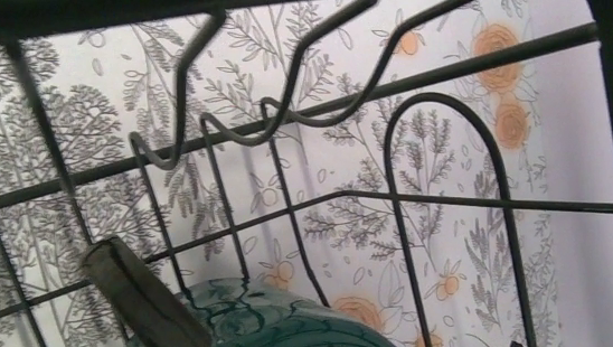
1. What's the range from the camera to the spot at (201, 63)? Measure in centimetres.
The spot at (201, 63) appears at a camera distance of 21.3cm.
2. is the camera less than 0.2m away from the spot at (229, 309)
Yes.
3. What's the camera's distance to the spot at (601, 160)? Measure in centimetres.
The spot at (601, 160) is at a depth of 28.0cm.
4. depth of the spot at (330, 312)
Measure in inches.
From the viewpoint of this photo, the spot at (330, 312) is 5.1in away.
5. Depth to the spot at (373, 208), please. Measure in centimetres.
Seen from the camera, the spot at (373, 208) lies at a depth of 25.2cm.
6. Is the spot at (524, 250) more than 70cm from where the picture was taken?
No.
